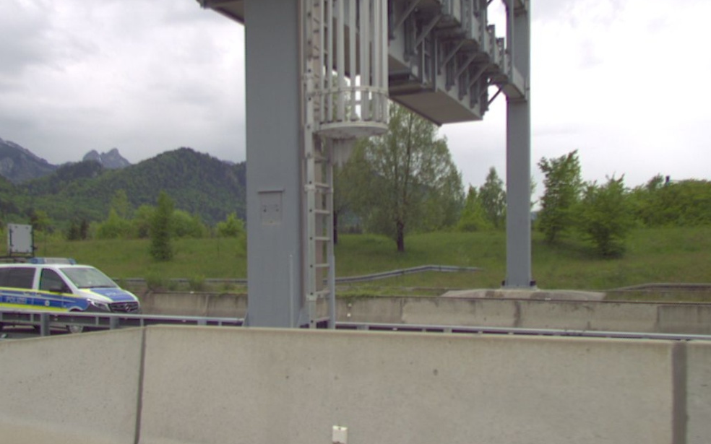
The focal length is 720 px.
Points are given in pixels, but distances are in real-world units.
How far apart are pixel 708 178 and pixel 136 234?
52.6m

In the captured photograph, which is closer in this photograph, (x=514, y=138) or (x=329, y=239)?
(x=329, y=239)

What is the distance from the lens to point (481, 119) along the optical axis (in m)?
19.5

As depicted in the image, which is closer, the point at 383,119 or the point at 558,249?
the point at 383,119

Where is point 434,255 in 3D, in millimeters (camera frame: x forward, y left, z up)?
(50323, -5399, -2261)

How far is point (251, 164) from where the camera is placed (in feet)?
25.2

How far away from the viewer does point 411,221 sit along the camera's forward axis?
49.2 meters

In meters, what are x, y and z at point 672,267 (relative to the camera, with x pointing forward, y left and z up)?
(40.68, -17.19, -2.48)

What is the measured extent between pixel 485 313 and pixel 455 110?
6.04 meters

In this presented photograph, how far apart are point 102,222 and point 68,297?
59.0 meters

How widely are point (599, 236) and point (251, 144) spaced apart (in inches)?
1761

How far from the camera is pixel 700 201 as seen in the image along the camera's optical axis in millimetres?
58477

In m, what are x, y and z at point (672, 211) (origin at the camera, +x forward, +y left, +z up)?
(58.59, -24.64, 0.76)

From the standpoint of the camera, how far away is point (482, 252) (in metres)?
50.6

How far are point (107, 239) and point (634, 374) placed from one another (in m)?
67.5

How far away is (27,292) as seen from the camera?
1833cm

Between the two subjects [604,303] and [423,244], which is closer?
[604,303]

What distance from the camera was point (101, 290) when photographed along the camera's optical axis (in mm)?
18175

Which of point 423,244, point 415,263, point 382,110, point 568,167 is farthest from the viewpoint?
point 423,244

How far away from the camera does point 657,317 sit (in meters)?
19.3

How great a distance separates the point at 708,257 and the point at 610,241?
743cm

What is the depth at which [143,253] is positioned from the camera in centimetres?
6059

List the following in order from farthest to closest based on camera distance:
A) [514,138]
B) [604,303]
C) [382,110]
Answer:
[514,138] > [604,303] > [382,110]
